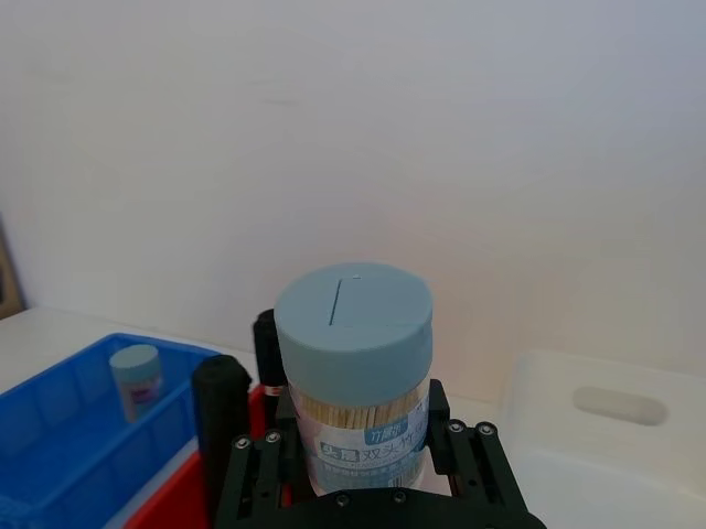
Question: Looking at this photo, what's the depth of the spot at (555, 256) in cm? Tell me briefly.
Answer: About 44.7 cm.

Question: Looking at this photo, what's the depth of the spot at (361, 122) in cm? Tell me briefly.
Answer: About 47.8 cm.

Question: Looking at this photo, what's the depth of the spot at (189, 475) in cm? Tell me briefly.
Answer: About 34.8 cm.

